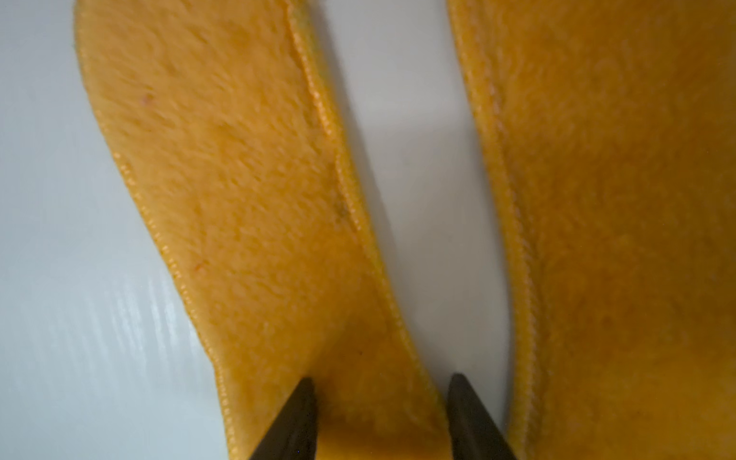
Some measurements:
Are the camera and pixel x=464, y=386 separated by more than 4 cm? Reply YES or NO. YES
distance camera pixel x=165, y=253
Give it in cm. 9.0 cm
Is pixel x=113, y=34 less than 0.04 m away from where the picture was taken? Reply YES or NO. NO
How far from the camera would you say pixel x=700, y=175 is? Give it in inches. 2.8 in
